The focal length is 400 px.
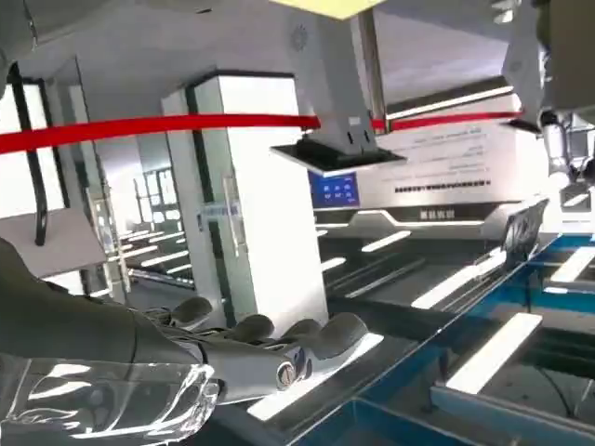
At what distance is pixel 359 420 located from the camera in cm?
262.2

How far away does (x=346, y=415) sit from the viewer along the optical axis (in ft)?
8.494

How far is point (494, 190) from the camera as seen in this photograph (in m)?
7.024

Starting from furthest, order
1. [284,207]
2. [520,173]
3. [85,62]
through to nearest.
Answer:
[520,173], [284,207], [85,62]

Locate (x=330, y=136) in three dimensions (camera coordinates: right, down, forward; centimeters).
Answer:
(12.4, -33.8, 158.2)

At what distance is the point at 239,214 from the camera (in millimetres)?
3677

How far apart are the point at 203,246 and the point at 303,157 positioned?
298.7 centimetres

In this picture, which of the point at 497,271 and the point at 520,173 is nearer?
the point at 497,271

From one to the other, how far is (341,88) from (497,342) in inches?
107.80

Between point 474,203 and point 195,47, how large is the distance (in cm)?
581.8

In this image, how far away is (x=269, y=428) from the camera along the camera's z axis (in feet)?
8.957

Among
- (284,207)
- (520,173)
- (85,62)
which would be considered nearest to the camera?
(85,62)

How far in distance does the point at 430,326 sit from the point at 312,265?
129.3 centimetres

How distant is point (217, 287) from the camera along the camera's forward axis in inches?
167.84

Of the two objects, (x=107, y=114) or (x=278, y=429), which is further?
(x=107, y=114)

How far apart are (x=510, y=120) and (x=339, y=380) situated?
97.81 inches

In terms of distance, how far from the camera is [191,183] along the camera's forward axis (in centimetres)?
423.2

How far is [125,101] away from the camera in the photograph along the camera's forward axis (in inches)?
160.37

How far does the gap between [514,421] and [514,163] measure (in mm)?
5323

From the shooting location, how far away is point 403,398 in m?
2.929

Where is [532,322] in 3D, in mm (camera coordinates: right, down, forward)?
(2057, 883, 3696)

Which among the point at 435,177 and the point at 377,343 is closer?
the point at 377,343

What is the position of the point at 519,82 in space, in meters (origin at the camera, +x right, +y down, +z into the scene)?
(1.724, -1.103, 3.289)
